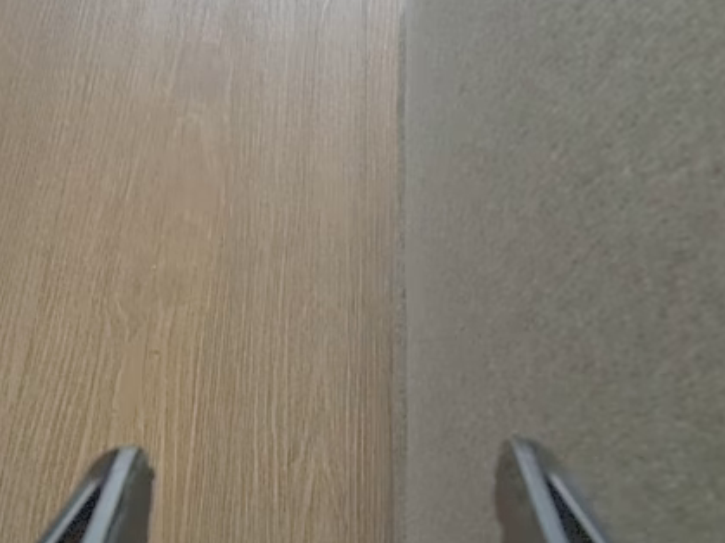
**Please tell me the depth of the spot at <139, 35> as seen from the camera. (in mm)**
I'd say 580 millimetres.

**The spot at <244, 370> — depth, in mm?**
That's 456 millimetres.

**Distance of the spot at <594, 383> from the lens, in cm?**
Close to 16.8 centimetres.

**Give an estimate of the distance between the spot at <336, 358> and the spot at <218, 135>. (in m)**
About 0.170 metres.

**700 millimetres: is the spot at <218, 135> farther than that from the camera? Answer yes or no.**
No.

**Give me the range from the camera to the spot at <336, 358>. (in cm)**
Looks like 46.6 centimetres.

